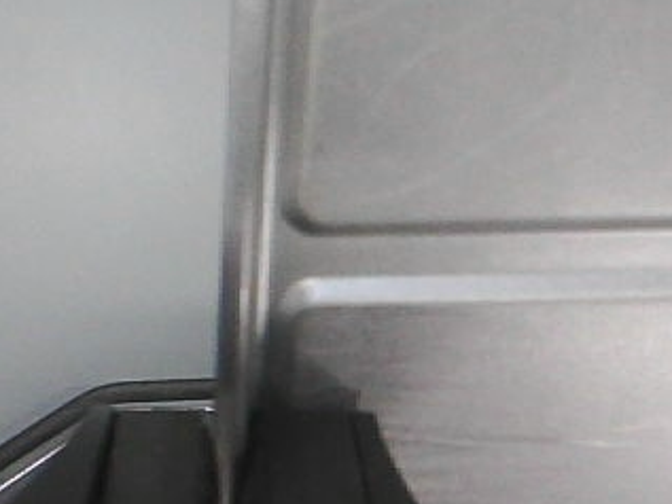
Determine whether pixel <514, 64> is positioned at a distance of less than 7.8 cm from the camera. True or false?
False
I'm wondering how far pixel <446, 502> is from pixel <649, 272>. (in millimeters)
Roughly 40 mm
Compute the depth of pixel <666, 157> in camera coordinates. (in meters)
Roughly 0.135 m
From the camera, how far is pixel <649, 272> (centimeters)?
Roughly 14.2 cm
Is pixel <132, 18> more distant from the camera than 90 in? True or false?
False
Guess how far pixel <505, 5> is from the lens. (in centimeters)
Roughly 11.9 cm
